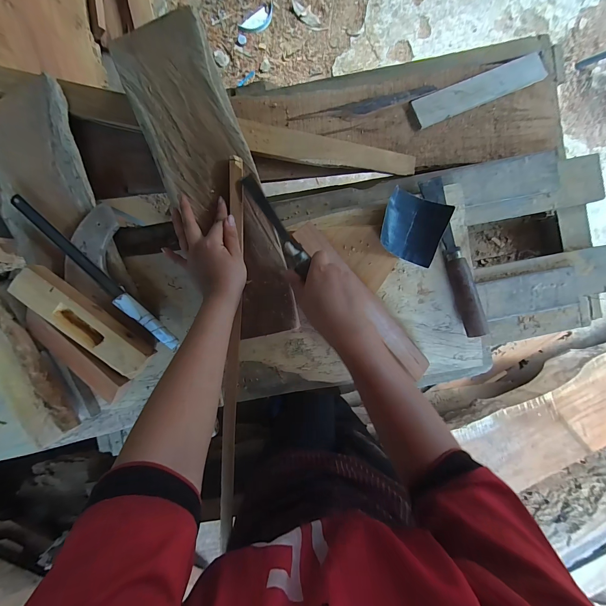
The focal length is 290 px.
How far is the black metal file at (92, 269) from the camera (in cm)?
42.8
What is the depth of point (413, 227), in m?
0.425
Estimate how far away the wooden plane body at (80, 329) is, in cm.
41.8
